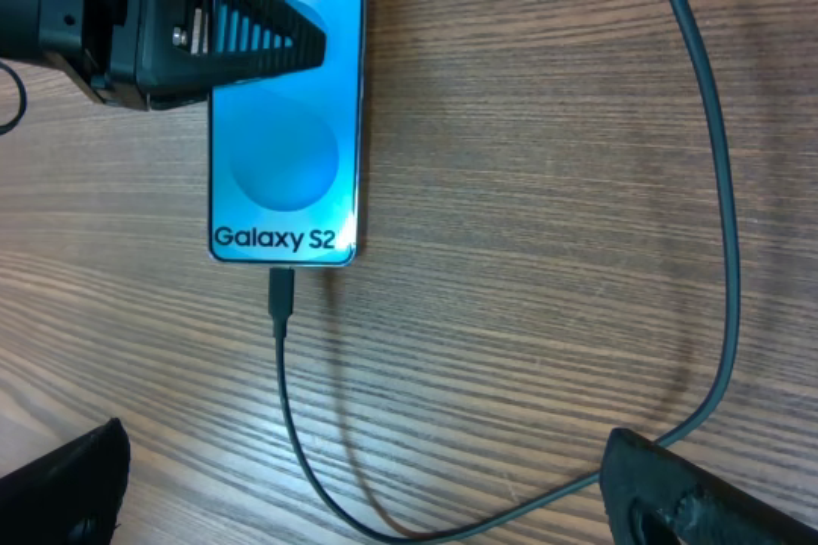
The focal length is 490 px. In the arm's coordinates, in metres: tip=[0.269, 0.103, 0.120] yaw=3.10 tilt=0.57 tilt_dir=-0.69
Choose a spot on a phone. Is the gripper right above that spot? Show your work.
Phone: pixel (287, 118)
Where the gripper would land: (504, 327)
Gap right in the image ≈ -0.090 m
Gap up in the image ≈ 0.089 m
Image right, in the arm's axes = (cos(yaw), sin(yaw)) = (cos(3.10), sin(3.10)) = (-0.999, 0.042)
Image up, in the arm's axes = (-sin(yaw), cos(yaw)) = (-0.042, -0.999)
Move = gap right * image right + gap up * image up = -0.090 * (-0.999, 0.042) + 0.089 * (-0.042, -0.999) = (0.086, -0.093) m
Target = tip + move = (0.269, 0.103) + (0.086, -0.093) = (0.355, 0.010) m
Distance to move = sqrt(0.086^2 + (-0.093)^2) = 0.127 m
Lined up (within 0.02 m)? 0.127 >= 0.02, so no
